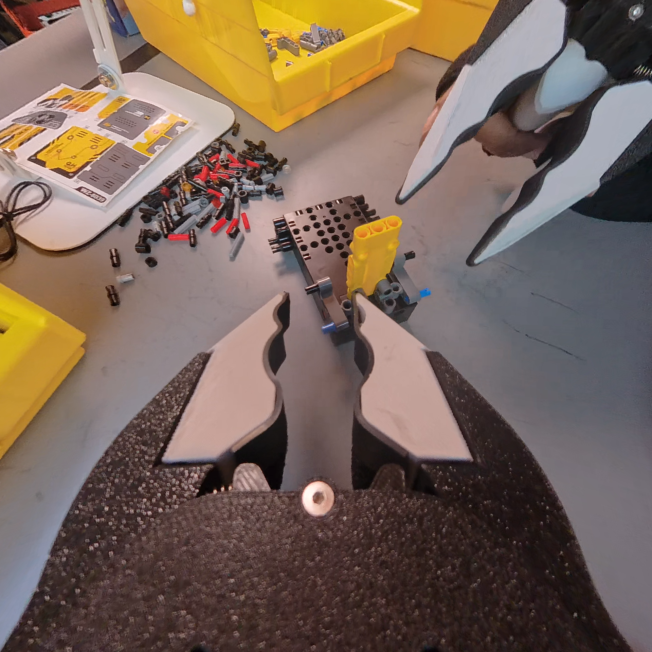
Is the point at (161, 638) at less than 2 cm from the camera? Nope
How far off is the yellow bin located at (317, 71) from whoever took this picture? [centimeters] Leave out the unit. 24.9
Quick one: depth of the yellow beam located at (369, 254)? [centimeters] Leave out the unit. 13.6
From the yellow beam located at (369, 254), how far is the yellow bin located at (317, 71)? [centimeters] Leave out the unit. 22.8
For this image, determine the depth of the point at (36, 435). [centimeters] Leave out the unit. 16.1
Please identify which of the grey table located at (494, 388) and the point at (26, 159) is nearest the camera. grey table located at (494, 388)
